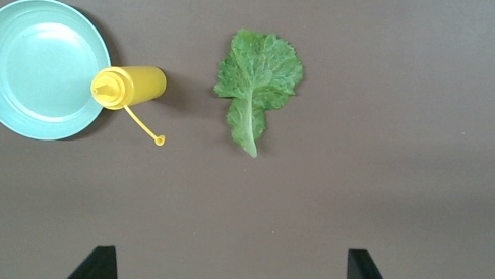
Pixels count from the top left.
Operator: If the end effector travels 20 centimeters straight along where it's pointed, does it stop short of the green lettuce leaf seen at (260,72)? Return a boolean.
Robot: True
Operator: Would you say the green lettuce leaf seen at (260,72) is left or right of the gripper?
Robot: right
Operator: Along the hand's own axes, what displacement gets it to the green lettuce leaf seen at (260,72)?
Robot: Right 1.3 centimeters, up 7.3 centimeters and forward 39.3 centimeters
